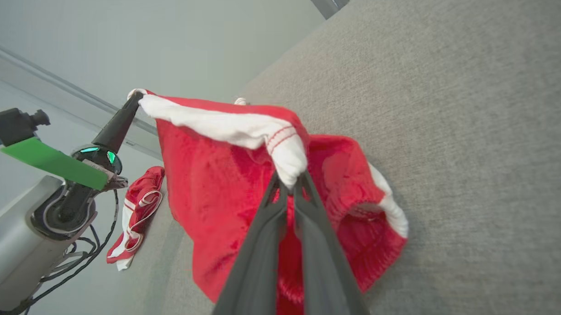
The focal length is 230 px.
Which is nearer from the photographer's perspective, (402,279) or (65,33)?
(402,279)

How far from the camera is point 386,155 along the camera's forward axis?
0.13 meters

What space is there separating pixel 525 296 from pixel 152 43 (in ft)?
2.91

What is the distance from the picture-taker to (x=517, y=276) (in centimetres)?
7.6

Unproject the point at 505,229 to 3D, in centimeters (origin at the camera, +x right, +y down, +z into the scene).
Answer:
(8.7, 2.8, 8.4)

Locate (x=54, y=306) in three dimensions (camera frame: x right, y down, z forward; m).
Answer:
(-0.722, 0.478, 0.676)

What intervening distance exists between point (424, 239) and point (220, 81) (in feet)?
2.60

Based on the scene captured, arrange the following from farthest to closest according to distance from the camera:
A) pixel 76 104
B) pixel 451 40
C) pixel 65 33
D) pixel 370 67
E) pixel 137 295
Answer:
pixel 76 104
pixel 65 33
pixel 137 295
pixel 370 67
pixel 451 40

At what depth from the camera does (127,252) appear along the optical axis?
0.44 m

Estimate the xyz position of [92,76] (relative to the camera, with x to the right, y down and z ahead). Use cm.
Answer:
(-73.4, -31.7, 85.0)

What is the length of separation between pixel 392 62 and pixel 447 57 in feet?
0.12

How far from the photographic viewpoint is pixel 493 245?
0.277 feet

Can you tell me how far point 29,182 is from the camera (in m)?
0.69

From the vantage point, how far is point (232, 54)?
68.7cm

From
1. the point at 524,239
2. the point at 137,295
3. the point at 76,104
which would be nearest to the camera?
the point at 524,239

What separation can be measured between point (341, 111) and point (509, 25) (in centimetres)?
10.5

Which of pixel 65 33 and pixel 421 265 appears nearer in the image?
pixel 421 265

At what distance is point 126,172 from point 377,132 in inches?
43.96

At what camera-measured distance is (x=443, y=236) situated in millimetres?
97

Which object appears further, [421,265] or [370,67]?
[370,67]

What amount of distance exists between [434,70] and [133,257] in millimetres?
545

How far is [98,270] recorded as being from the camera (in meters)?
0.77

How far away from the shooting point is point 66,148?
85.3cm
